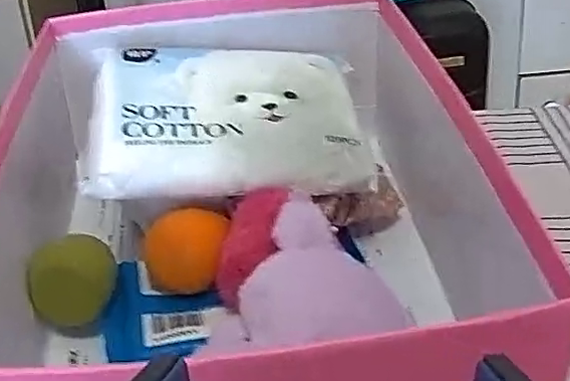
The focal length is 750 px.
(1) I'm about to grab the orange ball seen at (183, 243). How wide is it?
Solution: About 3.8 cm.
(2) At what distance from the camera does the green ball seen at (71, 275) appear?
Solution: About 32.3 cm.
